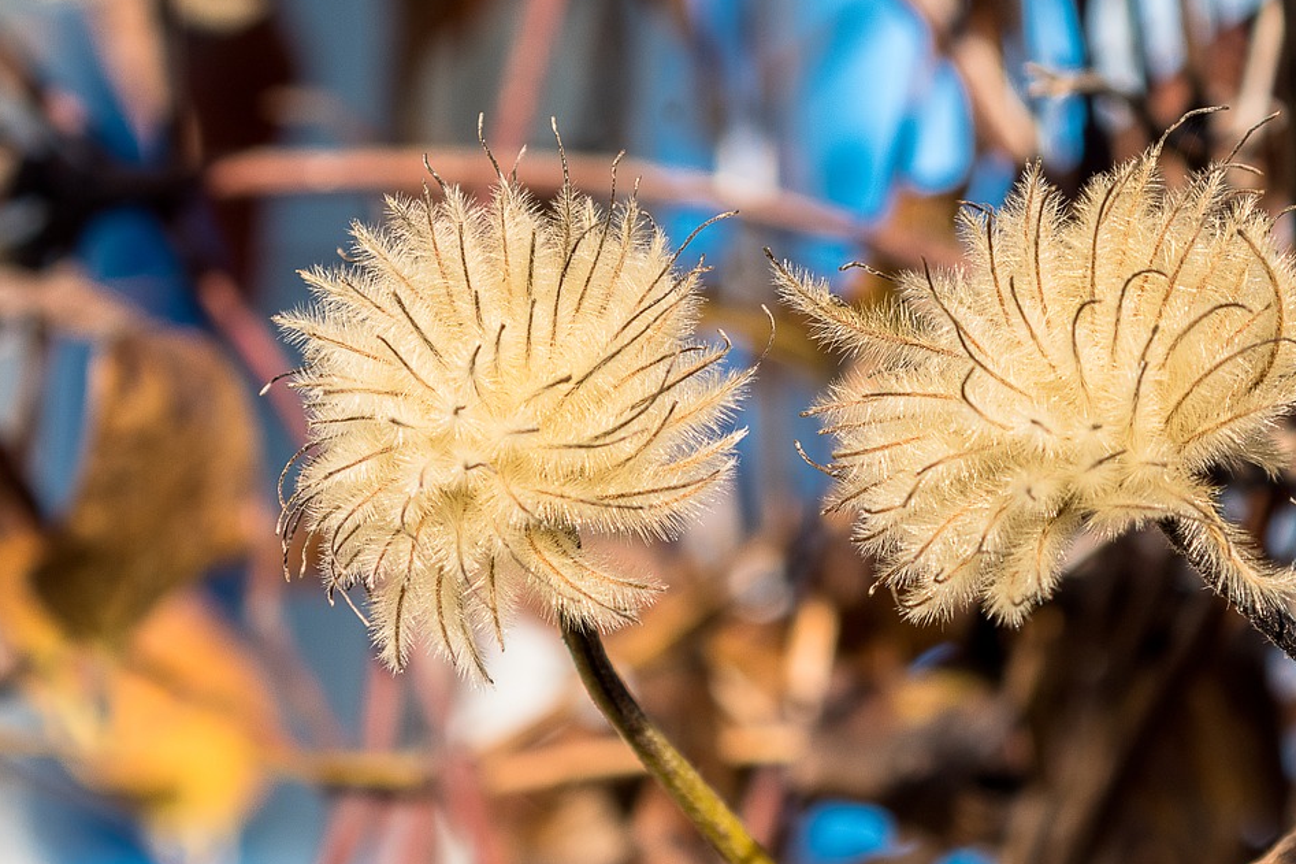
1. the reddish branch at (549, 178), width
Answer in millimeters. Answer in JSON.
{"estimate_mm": 4}
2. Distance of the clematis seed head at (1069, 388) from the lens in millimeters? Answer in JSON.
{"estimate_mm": 178}
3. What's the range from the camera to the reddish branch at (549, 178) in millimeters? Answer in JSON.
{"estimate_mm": 301}
